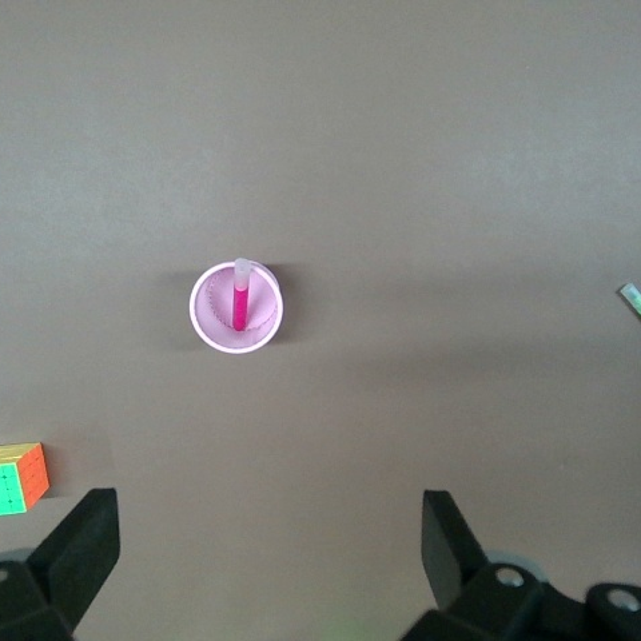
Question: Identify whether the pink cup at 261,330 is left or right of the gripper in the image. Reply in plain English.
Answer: Measured against the claw, the pink cup at 261,330 lies left.

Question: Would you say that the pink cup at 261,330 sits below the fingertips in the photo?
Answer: No.

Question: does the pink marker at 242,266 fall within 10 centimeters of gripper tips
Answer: No.

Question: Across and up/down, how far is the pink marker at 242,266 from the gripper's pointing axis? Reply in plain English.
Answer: To center the pink marker at 242,266 on the tool axis, the gripper moves 4.9 centimeters to the left and 9.0 centimeters up.

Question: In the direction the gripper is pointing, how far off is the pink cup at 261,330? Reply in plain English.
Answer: Counting only the direction the gripper points, the pink cup at 261,330 is ahead of the jaw tips by 40.1 centimeters.

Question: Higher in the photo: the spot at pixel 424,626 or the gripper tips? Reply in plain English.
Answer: The gripper tips are higher in the photo.

